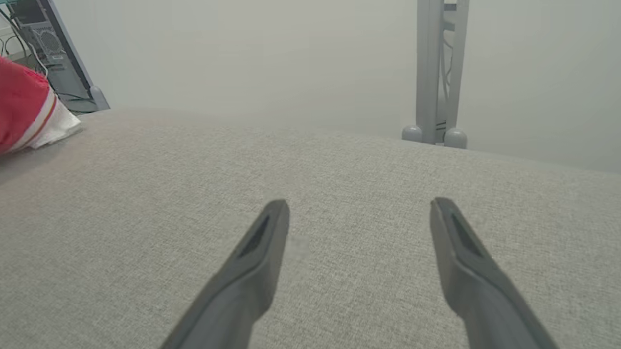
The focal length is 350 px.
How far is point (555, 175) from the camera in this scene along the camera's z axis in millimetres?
277

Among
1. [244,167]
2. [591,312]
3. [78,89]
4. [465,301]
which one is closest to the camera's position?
[465,301]

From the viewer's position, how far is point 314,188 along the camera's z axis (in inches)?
11.62

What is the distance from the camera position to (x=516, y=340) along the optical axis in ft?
0.200

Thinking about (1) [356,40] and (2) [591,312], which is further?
(1) [356,40]

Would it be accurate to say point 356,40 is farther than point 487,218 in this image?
Yes

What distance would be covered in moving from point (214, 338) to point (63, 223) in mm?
301

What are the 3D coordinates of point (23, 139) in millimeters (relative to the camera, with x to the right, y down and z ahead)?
(-327, -40, 436)

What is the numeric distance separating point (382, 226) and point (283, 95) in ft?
1.888

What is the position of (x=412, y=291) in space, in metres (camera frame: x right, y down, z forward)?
(0.058, 0.066, 0.193)

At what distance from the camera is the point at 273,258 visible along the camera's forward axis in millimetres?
88

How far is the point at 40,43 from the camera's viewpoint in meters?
1.581

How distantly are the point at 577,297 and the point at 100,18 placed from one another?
44.22 inches

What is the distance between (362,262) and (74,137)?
17.40 inches

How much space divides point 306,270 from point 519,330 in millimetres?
166

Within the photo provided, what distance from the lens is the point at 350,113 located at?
69.9 centimetres

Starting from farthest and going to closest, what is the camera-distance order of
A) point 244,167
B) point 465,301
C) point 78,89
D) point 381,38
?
point 78,89 > point 381,38 > point 244,167 > point 465,301

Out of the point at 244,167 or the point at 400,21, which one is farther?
the point at 400,21

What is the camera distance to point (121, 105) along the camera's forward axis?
3.674 ft

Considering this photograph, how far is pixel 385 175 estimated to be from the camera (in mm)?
302

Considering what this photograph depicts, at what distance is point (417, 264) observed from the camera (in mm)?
208

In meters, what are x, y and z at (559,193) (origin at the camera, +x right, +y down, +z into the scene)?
(0.195, 0.015, 0.253)

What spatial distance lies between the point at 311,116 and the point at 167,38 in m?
0.394
